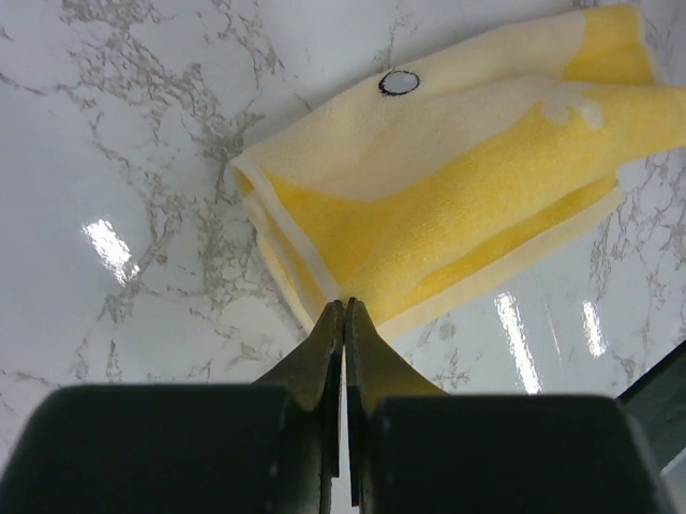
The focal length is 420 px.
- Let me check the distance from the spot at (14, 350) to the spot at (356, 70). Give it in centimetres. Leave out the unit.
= 20.7
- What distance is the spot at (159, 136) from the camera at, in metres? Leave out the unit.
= 0.187
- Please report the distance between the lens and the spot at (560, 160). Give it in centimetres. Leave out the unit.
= 17.8
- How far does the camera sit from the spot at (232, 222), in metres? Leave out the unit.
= 0.208
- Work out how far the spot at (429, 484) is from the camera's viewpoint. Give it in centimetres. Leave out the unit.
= 3.0
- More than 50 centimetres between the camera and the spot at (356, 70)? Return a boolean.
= False
